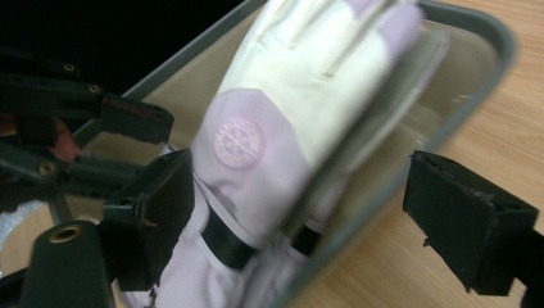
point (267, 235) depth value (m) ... 0.148
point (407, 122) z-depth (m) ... 0.235
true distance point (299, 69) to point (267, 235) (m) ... 0.091
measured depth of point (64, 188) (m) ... 0.125
